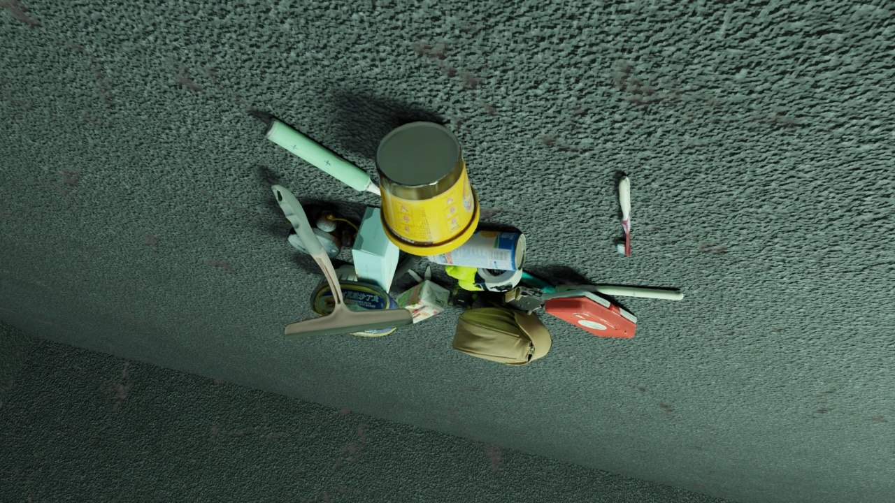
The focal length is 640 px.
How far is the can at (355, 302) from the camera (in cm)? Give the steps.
Opposite edges: (312, 293), (399, 307)
True size ≈ 13.9 cm
Apparent size = √((399 − 312)² + (307 − 293)²) = 88 px
Distance = focal length × true size ÷ apparent size = 640 × 13.9 ÷ 88 = 101.1 cm
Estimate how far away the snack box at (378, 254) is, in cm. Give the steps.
Opposite edges: (380, 209), (358, 277)
True size ≈ 11.1 cm
Apparent size = √((380 − 358)² + (277 − 209)²) = 71 px
Distance = focal length × true size ÷ apparent size = 640 × 11.1 ÷ 71 = 100.1 cm
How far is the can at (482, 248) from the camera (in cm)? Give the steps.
Opposite edges: (426, 256), (523, 262)
True size ≈ 13.8 cm
Apparent size = √((523 − 426)² + (262 − 256)²) = 97 px
Distance = focal length × true size ÷ apparent size = 640 × 13.8 ÷ 97 = 91.1 cm
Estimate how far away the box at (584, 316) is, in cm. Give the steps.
Opposite edges: (546, 293), (634, 335)
True size ≈ 15.6 cm
Apparent size = √((634 − 546)² + (335 − 293)²) = 98 px
Distance = focal length × true size ÷ apparent size = 640 × 15.6 ÷ 98 = 101.9 cm
